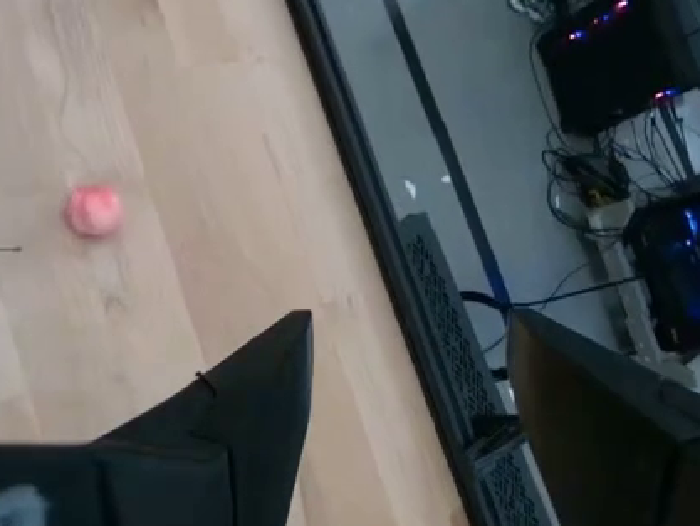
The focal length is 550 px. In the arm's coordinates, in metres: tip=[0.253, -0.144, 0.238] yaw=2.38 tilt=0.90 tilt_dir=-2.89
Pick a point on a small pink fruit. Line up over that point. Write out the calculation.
Small pink fruit: at (94, 207)
Going straight down, the gripper lands at: (123, 405)
Error right in the image ≈ -0.036 m
Error up in the image ≈ 0.103 m
Image right, in the arm's axes = (cos(yaw), sin(yaw)) = (cos(2.38), sin(2.38)) = (-0.724, 0.690)
Image up, in the arm's axes = (-sin(yaw), cos(yaw)) = (-0.690, -0.724)
Move = error right × image right + error up × image up = -0.036 × (-0.724, 0.690) + 0.103 × (-0.690, -0.724) = (-0.045, -0.099) m
Goal = tip + move = (0.253, -0.144) + (-0.045, -0.099) = (0.208, -0.243) m
Distance to move = √((-0.045)² + (-0.099)²) = 0.109 m
Lined up before moving (within 0.02 m)? 0.109 ≥ 0.02, so no
